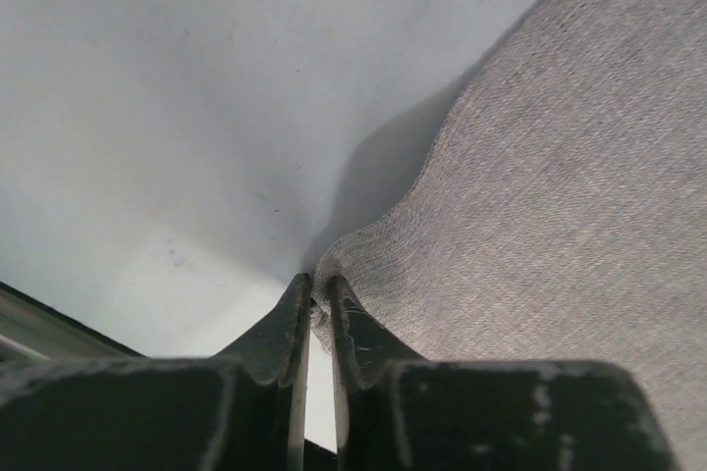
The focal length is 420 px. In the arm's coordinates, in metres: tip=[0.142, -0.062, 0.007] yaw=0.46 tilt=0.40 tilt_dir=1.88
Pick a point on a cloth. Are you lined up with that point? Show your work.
Cloth: pixel (552, 250)
Going straight down, the gripper lands at: (322, 283)
Error right in the picture ≈ 0.081 m
Error up in the picture ≈ 0.011 m
Picture right, in the arm's axes = (cos(yaw), sin(yaw)) = (cos(0.46), sin(0.46)) = (0.896, 0.444)
Picture up, in the arm's axes = (-sin(yaw), cos(yaw)) = (-0.444, 0.896)
Move = error right * picture right + error up * picture up = 0.081 * (0.896, 0.444) + 0.011 * (-0.444, 0.896) = (0.068, 0.046) m
Goal = tip + move = (0.142, -0.062) + (0.068, 0.046) = (0.210, -0.016) m
Length of the move = sqrt(0.068^2 + 0.046^2) = 0.082 m
Lined up (within 0.02 m)? 0.082 >= 0.02, so no
